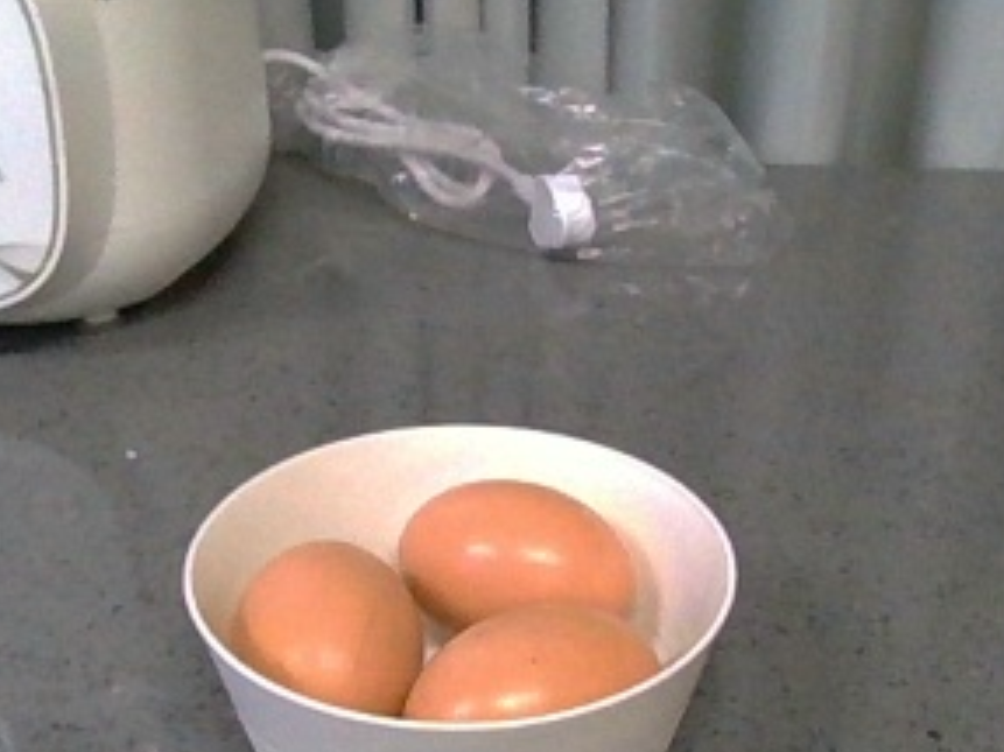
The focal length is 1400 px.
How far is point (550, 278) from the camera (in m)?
0.577
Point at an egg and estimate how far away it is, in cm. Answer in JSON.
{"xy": [547, 655], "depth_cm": 27.5}
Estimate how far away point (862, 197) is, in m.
0.671
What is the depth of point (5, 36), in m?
0.432
